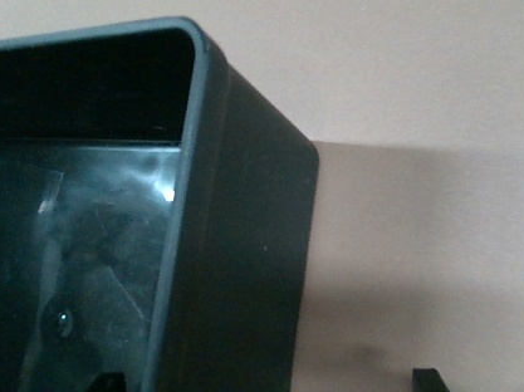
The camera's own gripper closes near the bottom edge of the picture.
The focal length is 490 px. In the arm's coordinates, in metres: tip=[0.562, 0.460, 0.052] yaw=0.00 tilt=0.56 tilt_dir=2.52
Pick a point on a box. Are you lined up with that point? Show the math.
Box: at (231, 315)
Going straight down, the gripper lands at: (270, 379)
Error right in the image ≈ -0.004 m
Error up in the image ≈ 0.022 m
Image right, in the arm's axes = (cos(yaw), sin(yaw)) = (cos(0.00), sin(0.00)) = (1.000, 0.000)
Image up, in the arm's axes = (-sin(yaw), cos(yaw)) = (0.000, 1.000)
Move = error right * image right + error up * image up = -0.004 * (1.000, 0.000) + 0.022 * (0.000, 1.000) = (-0.004, 0.022) m
Goal = tip + move = (0.562, 0.460) + (-0.004, 0.022) = (0.558, 0.482) m
Length of the move = sqrt((-0.004)^2 + 0.022^2) = 0.022 m
Lined up (within 0.02 m)? 0.022 >= 0.02, so no
